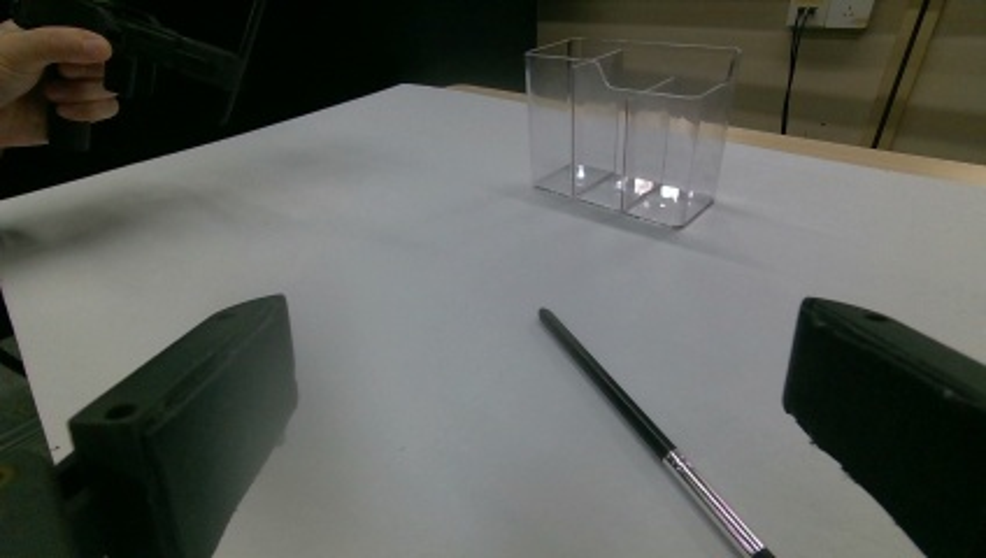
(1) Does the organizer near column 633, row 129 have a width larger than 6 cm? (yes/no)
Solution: Yes.
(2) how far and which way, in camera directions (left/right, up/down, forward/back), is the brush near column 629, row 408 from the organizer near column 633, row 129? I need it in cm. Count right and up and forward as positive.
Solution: -3.2, -14.5, -10.8
